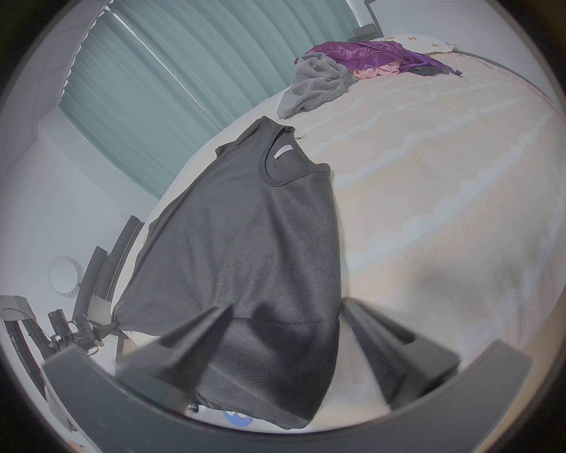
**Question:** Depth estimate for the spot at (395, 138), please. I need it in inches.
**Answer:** 5.1 inches

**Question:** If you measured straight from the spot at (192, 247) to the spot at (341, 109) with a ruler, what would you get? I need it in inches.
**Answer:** 13.6 inches

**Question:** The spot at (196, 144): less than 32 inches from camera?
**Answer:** no

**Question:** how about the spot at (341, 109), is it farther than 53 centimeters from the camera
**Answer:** no

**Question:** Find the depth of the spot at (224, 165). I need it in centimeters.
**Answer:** 33.0 centimeters

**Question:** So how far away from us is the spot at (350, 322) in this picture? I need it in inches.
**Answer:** 2.8 inches

